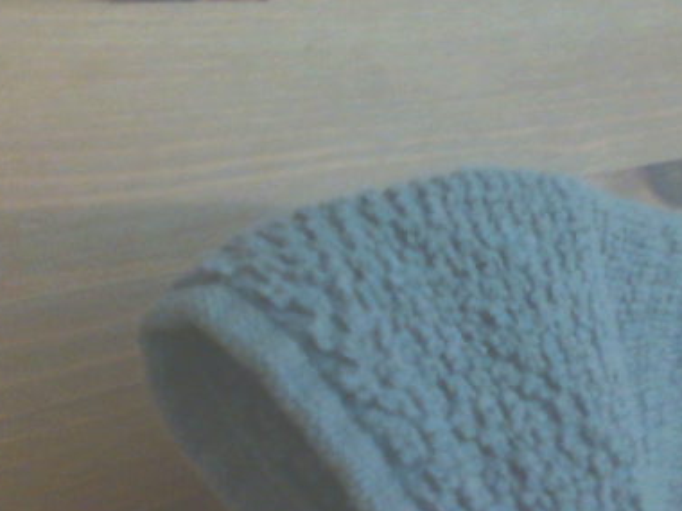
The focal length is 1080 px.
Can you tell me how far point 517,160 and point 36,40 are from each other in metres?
0.122

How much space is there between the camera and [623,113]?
29.6 centimetres

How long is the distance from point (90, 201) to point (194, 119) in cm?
2.9

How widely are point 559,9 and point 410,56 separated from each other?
0.056 metres

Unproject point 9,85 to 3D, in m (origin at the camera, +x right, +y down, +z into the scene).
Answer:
(-0.060, -0.031, 0.199)

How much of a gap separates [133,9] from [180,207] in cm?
4.0

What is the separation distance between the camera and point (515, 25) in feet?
0.913

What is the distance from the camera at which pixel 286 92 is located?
234 mm

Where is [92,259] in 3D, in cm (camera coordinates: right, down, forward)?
(-4.7, 0.1, 20.3)

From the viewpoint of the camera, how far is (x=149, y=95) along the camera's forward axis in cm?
21.5

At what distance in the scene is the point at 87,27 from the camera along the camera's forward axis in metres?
0.210

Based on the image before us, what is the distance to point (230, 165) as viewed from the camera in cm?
22.3

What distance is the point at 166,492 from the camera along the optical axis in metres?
0.203

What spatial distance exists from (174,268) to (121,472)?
4.1 cm

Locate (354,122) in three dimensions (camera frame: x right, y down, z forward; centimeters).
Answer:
(0.3, -3.0, 24.3)

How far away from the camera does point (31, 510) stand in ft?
0.622

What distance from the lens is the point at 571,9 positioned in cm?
29.2

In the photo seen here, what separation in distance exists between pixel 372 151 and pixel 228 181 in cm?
3.9

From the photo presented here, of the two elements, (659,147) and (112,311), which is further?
(659,147)
